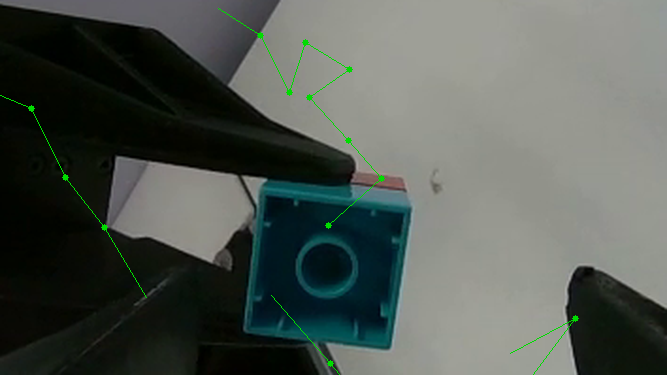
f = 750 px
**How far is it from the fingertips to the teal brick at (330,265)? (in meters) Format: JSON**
{"estimate_m": 0.015}

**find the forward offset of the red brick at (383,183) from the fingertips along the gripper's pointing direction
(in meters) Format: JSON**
{"estimate_m": 0.031}

